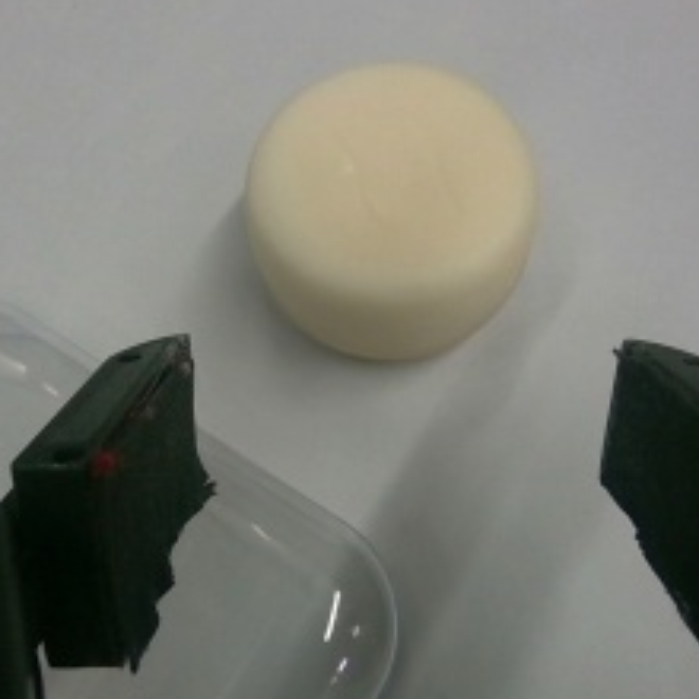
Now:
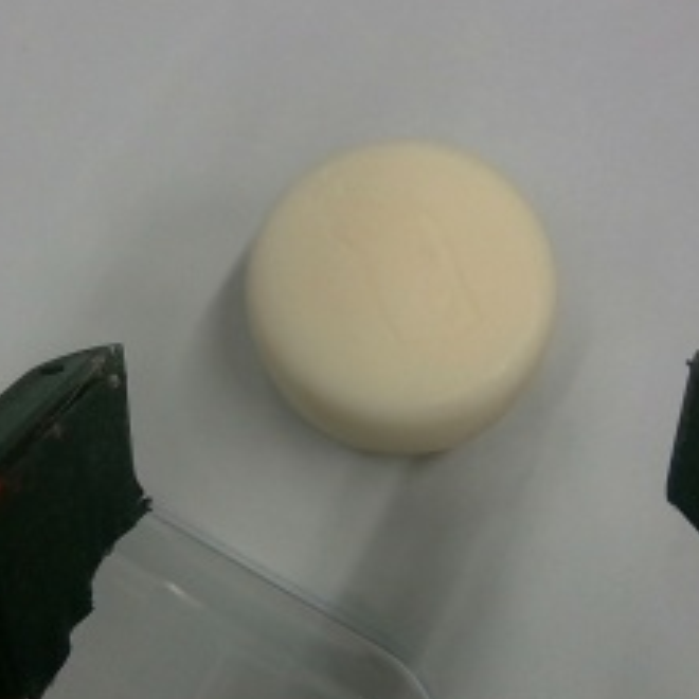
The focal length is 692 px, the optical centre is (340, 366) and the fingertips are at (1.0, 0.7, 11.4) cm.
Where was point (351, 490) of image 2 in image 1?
[343, 395]
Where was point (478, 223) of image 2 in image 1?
[469, 131]
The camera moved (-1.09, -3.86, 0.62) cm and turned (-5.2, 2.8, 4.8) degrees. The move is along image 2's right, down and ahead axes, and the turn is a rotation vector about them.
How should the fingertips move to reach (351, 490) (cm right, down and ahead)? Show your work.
In image 1: (343, 395)
Lens distortion: small
With the camera's turn undone = (343, 395) rotated by (5.2, -2.8, -4.8) degrees = (309, 333)
Disparity in y = 333 − 490 = -157 px
Pixels from centre = 333 − 366 = -33 px
Depth = (focal length × move down − pixels from centre × move ahead) / disparity = (692 × (-3.86) − (-33) × 0.62) / (-157) = (-2671.12 − (-20.46)) / (-157) = -2650.66 / (-157) = 16.9 cm
Right of the camera = (x − centre x) × depth / focal length = (351 − 340) × 16.9 / 692 = 0.3 cm
Down from the camera = (y − centre y) × depth / focal length = (490 − 366) × 16.9 / 692 = 3.0 cm
Offset = (right, down, depth) − fingertips = (0.3, 3.0, 16.9) − (1.0, 0.7, 11.4) = (-0.7, 2.3, 5.5) cm
Would closing now pinch that exact spot? no
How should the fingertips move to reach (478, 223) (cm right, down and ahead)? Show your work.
In image 1: (469, 131)
Lens distortion: small
With the camera's turn undone = (469, 131) rotated by (5.2, -2.8, -4.8) degrees = (415, 52)
Disparity in y = 52 − 223 = -171 px
Pixels from centre = 52 − 366 = -314 px
Depth = (focal length × move down − pixels from centre × move ahead) / disparity = (692 × (-3.86) − (-314) × 0.62) / (-171) = (-2671.12 − (-194.68)) / (-171) = -2476.44 / (-171) = 14.5 cm
Right of the camera = (x − centre x) × depth / focal length = (478 − 340) × 14.5 / 692 = 2.9 cm
Down from the camera = (y − centre y) × depth / focal length = (223 − 366) × 14.5 / 692 = -3.0 cm
Offset = (right, down, depth) − fingertips = (2.9, -3.0, 14.5) − (1.0, 0.7, 11.4) = (1.9, -3.7, 3.1) cm
Would closing now pinch that exact spot? no
